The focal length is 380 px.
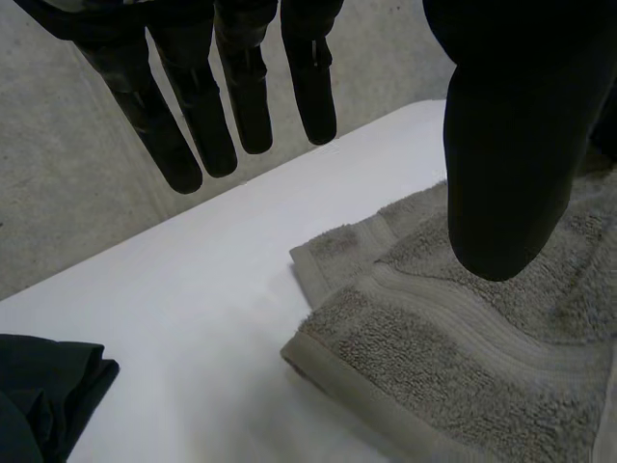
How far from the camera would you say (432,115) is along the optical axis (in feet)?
2.622

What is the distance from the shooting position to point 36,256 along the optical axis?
0.564 meters

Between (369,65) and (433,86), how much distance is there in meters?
0.212

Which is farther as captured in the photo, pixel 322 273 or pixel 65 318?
pixel 65 318

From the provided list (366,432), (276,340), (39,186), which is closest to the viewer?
(366,432)

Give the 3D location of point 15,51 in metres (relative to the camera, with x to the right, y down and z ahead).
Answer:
(-0.388, -0.242, 0.497)

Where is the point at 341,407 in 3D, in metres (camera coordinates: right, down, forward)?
(0.020, 0.105, 0.228)

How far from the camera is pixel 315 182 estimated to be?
61.0 centimetres

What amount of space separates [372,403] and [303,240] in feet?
0.815

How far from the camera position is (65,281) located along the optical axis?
0.543m

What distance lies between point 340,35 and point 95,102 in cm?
47.6

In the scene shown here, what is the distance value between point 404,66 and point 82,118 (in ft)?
2.209

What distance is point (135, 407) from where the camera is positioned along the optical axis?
10.83 inches

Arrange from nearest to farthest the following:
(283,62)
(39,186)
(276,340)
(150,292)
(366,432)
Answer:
(366,432) < (276,340) < (150,292) < (39,186) < (283,62)

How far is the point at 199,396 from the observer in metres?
0.267

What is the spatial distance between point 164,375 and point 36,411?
83mm

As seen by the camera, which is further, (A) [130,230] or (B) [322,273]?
(A) [130,230]

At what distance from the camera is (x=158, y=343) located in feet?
1.108

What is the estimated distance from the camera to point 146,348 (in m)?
0.337

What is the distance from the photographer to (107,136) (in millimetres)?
579

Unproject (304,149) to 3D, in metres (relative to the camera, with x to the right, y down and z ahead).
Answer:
(-0.011, -0.174, 0.779)

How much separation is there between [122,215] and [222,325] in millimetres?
380

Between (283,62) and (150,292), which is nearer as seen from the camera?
(150,292)
